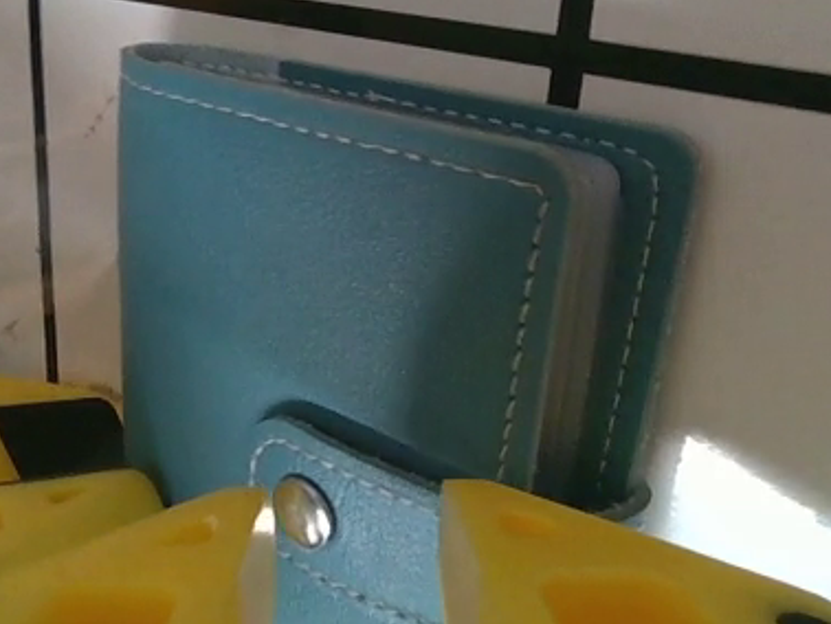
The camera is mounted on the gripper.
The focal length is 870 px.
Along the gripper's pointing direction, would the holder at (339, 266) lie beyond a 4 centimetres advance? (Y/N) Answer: N
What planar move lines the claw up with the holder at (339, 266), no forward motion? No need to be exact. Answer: 0 centimetres to the left, 2 centimetres up
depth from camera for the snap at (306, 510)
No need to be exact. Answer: around 11 centimetres
